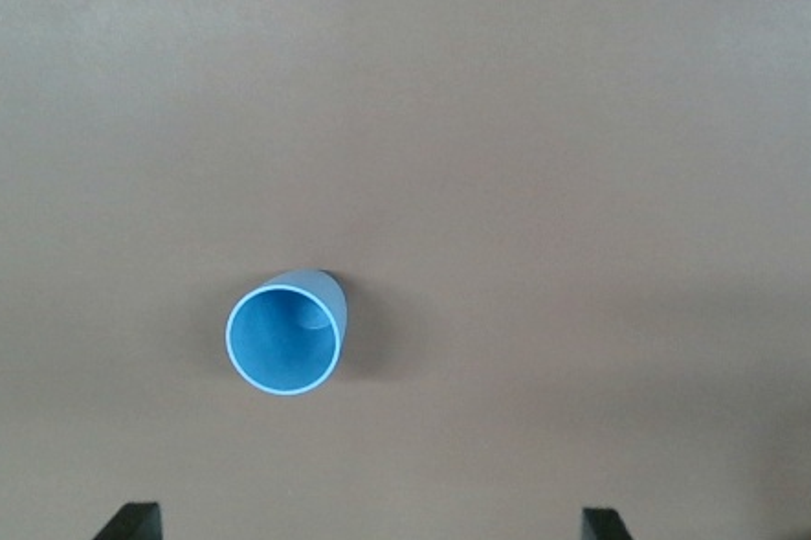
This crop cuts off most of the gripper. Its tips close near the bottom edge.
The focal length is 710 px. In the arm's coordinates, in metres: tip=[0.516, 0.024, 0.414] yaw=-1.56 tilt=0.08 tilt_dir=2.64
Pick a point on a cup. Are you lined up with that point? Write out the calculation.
Cup: pixel (287, 327)
Going straight down, the gripper lands at: (426, 242)
Error right in the picture ~ -0.113 m
Error up in the picture ~ -0.065 m
Picture right, in the arm's axes = (cos(yaw), sin(yaw)) = (cos(-1.56), sin(-1.56)) = (0.011, -1.000)
Picture up, in the arm's axes = (-sin(yaw), cos(yaw)) = (1.000, 0.011)
Move = error right * picture right + error up * picture up = -0.113 * (0.011, -1.000) + (-0.065) * (1.000, 0.011) = (-0.066, 0.112) m
Goal = tip + move = (0.516, 0.024) + (-0.066, 0.112) = (0.450, 0.136) m
Distance to move = sqrt((-0.066)**2 + 0.112**2) = 0.130 m
Lined up (within 0.02 m)? 0.130 >= 0.02, so no
